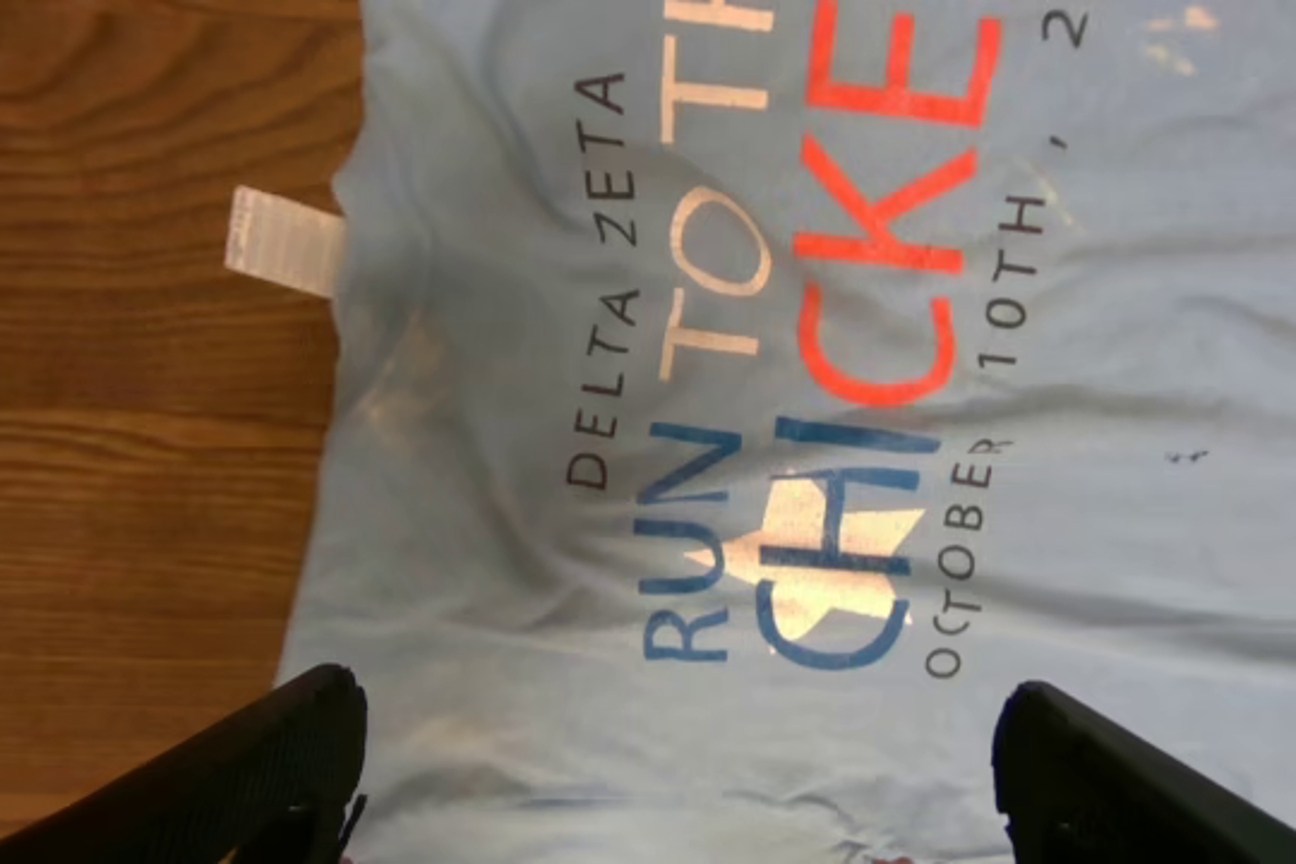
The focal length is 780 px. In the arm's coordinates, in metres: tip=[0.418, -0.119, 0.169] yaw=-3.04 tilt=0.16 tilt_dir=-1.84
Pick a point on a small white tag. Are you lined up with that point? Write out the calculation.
Small white tag: at (286, 236)
Where the gripper would land: (654, 374)
Gap right in the image ≈ -0.116 m
Gap up in the image ≈ 0.045 m
Image right, in the arm's axes = (cos(yaw), sin(yaw)) = (cos(-3.04), sin(-3.04)) = (-0.995, -0.101)
Image up, in the arm's axes = (-sin(yaw), cos(yaw)) = (0.101, -0.995)
Move = gap right · image right + gap up · image up = -0.116 · (-0.995, -0.101) + 0.045 · (0.101, -0.995) = (0.120, -0.033) m
Goal = tip + move = (0.418, -0.119) + (0.120, -0.033) = (0.538, -0.152) m
Distance to move = √(0.120² + (-0.033)²) = 0.124 m
Lined up (within 0.02 m)? 0.124 ≥ 0.02, so no
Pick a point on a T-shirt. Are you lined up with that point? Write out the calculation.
T-shirt: at (894, 313)
Where the gripper would land: (654, 374)
Gap right in the image ≈ 0.081 m
Gap up in the image ≈ 0.022 m
Image right, in the arm's axes = (cos(yaw), sin(yaw)) = (cos(-3.04), sin(-3.04)) = (-0.995, -0.101)
Image up, in the arm's axes = (-sin(yaw), cos(yaw)) = (0.101, -0.995)
Move = gap right · image right + gap up · image up = 0.081 · (-0.995, -0.101) + 0.022 · (0.101, -0.995) = (-0.078, -0.030) m
Goal = tip + move = (0.418, -0.119) + (-0.078, -0.030) = (0.340, -0.149) m
Distance to move = √((-0.078)² + (-0.030)²) = 0.084 m
Lined up (within 0.02 m)? 0.084 ≥ 0.02, so no
